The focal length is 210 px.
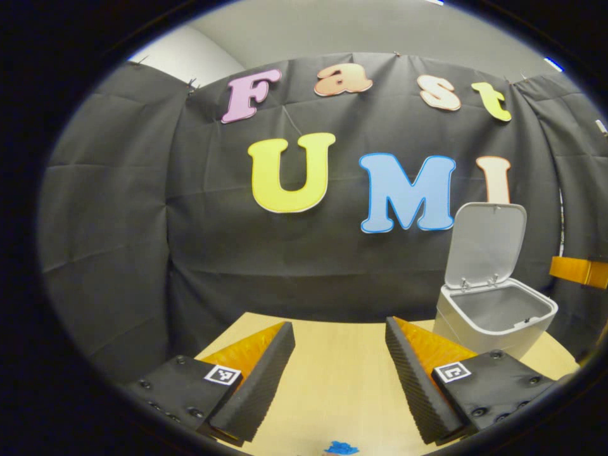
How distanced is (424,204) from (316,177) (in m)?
0.454

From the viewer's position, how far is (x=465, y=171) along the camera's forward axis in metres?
0.660

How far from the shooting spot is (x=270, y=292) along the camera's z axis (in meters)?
0.841

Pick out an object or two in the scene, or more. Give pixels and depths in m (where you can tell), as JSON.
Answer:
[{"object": "light wooden worktop", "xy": [343, 379], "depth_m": 0.398}, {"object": "small blue scrap", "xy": [341, 448]}, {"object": "pale grey plastic desktop bin", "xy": [493, 316], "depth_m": 0.311}]

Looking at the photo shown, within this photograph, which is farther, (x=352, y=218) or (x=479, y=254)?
(x=352, y=218)

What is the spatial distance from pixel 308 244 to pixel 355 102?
0.770 m

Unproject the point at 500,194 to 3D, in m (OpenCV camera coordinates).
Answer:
(0.883, -0.188, 0.585)

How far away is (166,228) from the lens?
0.951 m

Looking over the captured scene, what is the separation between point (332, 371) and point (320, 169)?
2.673 feet

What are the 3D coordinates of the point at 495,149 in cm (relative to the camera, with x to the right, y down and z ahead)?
(95.0, -48.6, 60.6)

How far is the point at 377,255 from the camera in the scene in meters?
0.752

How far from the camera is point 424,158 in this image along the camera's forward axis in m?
0.701

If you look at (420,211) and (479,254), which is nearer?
(479,254)

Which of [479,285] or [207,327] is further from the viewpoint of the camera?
[207,327]

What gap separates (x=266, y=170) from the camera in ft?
2.727

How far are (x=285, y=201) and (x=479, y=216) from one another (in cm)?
68.2

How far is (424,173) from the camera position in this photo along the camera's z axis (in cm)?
69.8

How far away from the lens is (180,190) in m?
0.929
